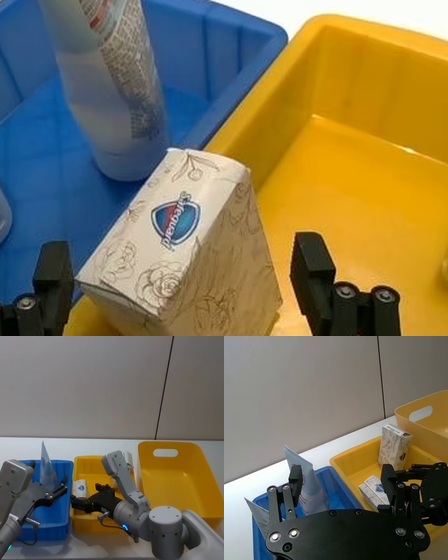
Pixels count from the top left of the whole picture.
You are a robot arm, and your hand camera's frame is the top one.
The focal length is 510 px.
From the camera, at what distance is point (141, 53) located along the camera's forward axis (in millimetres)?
240

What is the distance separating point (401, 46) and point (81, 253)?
197 millimetres

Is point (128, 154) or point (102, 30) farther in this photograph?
point (128, 154)

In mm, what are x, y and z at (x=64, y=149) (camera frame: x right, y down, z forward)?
(-103, -12, 322)

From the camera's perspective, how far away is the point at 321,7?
15.95 inches

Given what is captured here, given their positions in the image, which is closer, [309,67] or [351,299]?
[351,299]

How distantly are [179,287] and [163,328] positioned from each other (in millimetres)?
14

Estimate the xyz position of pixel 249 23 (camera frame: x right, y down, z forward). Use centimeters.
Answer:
(1.3, -7.7, 28.0)

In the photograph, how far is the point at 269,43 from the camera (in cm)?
26.9

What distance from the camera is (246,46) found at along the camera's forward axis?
0.943 ft

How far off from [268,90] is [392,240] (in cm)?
10.3

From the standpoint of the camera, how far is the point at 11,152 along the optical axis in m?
0.323

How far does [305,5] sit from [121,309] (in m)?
0.317

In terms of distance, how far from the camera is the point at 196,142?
0.235 m

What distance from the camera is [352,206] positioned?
11.38 inches

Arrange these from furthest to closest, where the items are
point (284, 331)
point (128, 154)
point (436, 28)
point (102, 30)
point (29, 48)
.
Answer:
point (436, 28) > point (29, 48) > point (128, 154) > point (284, 331) > point (102, 30)

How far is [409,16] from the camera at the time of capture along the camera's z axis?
0.391 meters
